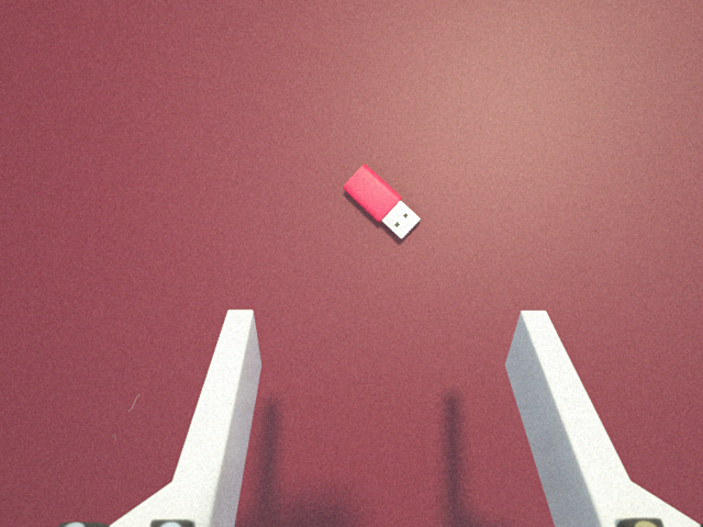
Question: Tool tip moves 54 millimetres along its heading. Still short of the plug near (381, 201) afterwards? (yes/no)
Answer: yes

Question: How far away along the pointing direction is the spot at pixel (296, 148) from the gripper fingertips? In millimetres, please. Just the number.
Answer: 125

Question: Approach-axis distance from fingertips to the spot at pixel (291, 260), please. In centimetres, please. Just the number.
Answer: 9.2

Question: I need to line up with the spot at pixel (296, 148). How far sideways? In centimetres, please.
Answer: 3.3 to the left

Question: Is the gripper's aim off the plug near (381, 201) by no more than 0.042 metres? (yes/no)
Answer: yes

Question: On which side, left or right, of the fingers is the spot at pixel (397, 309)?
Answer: right

